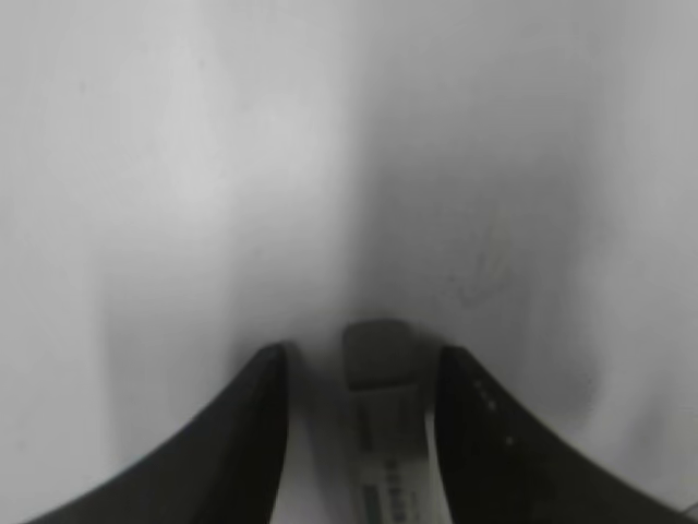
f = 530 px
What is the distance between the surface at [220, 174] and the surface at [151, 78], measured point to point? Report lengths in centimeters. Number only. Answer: 2.2
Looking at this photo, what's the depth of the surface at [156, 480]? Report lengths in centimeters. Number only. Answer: 7.0
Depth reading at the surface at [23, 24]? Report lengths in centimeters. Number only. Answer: 10.0
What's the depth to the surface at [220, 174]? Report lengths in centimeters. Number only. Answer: 10.8
